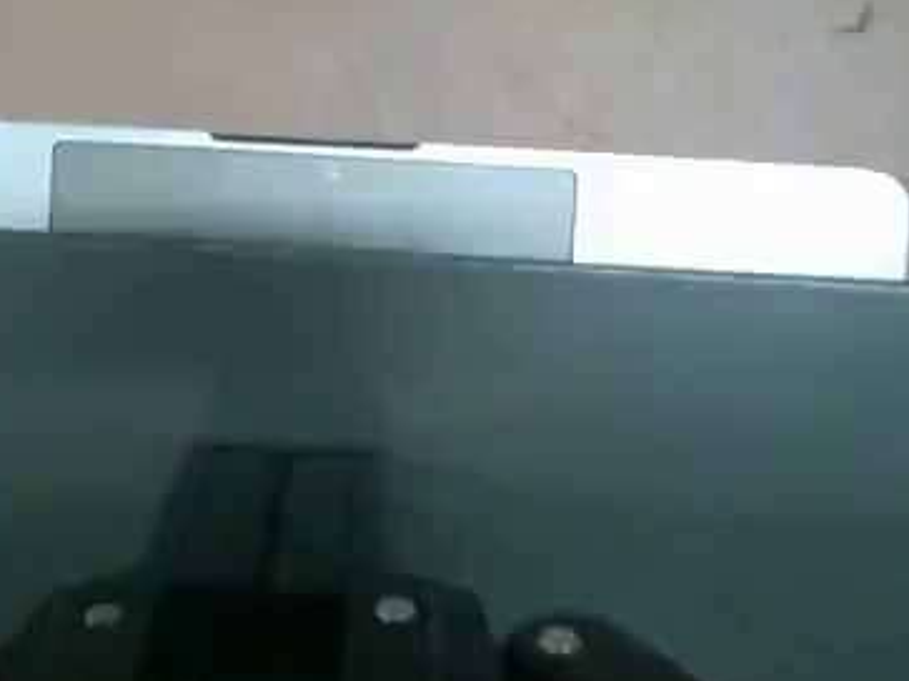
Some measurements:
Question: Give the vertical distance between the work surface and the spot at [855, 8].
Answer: 0.0 centimeters

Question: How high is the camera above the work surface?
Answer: 25.6 centimeters

